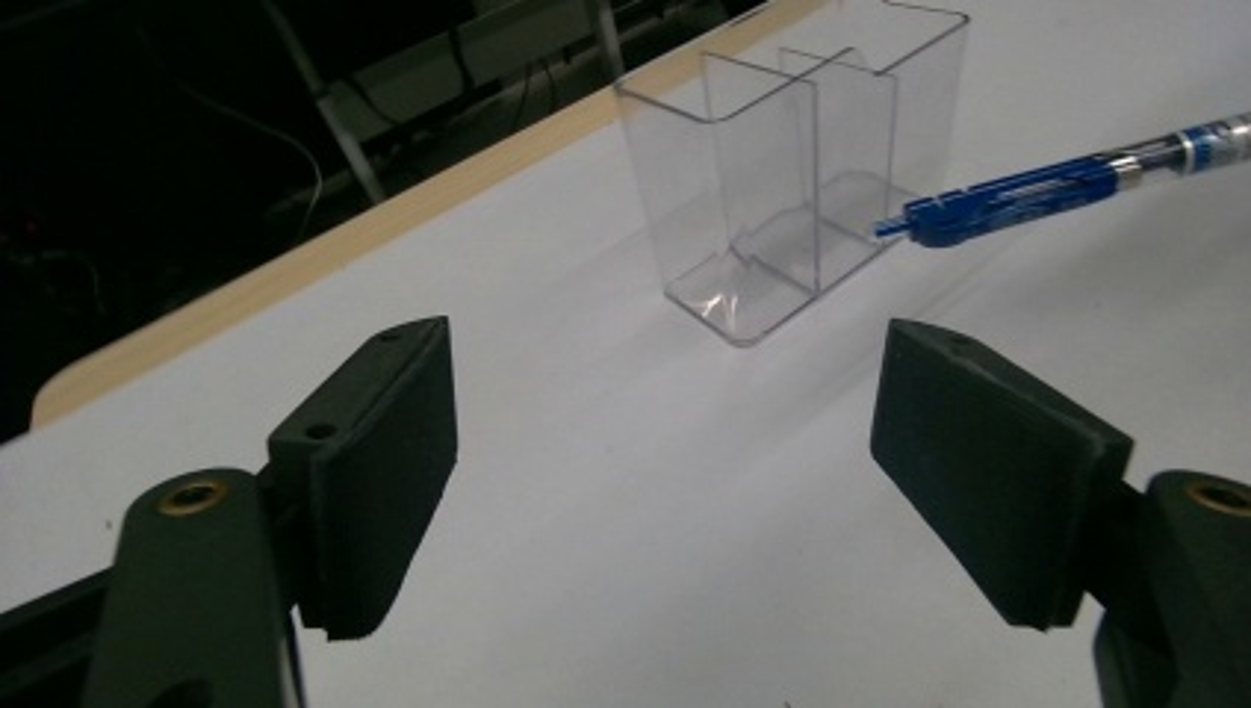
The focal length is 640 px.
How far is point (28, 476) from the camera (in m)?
0.319
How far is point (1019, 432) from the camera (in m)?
0.077
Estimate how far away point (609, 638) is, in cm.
19.9
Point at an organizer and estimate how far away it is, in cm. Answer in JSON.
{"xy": [789, 116], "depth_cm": 20.9}
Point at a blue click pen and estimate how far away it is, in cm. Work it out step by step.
Pixel: (948, 216)
Endpoints: (1059, 162), (1071, 208)
Size in pixels = √((1071 − 1059)² + (208 − 162)²) = 48 px
Physical size ≈ 1.3 cm
Distance = focal length × physical size / size in pixels = 640 × 1.3 / 48 = 17.3 cm
